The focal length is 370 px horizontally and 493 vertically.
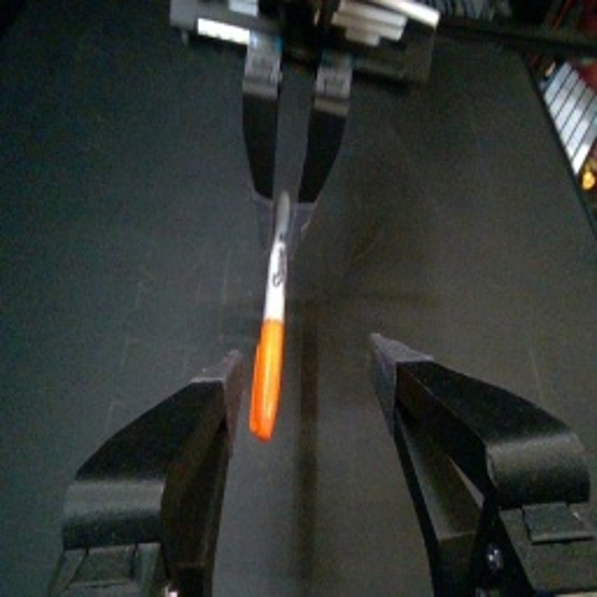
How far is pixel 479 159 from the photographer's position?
43.0 centimetres

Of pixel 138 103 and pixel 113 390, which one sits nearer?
pixel 113 390

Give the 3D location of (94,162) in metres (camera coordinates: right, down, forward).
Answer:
(-0.210, -0.109, 0.373)

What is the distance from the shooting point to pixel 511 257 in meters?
0.37

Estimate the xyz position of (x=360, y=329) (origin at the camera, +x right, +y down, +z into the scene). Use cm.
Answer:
(5.5, 1.8, 32.3)

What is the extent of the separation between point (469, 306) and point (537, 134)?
0.25 meters

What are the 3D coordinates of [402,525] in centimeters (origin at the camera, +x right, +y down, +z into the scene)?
(7.5, 12.0, 26.0)

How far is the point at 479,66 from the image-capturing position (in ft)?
1.69

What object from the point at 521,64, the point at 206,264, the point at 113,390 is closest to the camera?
the point at 113,390

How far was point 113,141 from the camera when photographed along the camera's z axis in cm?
38.8

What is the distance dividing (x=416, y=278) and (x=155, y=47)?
0.39 m

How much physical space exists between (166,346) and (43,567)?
0.13 metres

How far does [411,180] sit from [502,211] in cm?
10.2

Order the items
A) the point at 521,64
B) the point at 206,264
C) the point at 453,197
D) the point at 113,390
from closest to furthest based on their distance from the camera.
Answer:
the point at 113,390
the point at 206,264
the point at 453,197
the point at 521,64

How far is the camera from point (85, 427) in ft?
0.87

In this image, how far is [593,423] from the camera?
0.990ft

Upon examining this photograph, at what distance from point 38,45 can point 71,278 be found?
11.34 inches

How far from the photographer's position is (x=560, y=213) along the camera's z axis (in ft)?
1.32

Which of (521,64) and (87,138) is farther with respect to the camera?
(521,64)

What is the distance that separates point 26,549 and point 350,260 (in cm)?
29.6

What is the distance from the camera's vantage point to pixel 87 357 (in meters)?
0.29

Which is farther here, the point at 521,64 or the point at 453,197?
the point at 521,64

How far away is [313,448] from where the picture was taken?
0.28 meters
